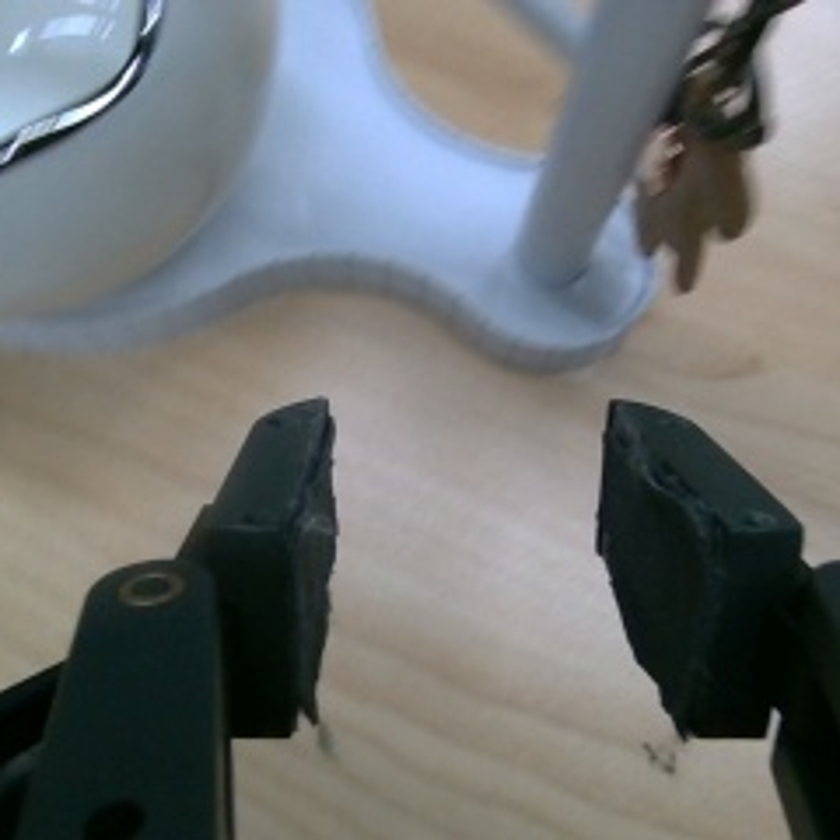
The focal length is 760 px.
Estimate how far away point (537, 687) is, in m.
0.182
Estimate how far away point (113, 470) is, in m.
0.197
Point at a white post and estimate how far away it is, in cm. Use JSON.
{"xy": [565, 201], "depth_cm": 17.2}
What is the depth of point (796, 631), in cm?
7.1
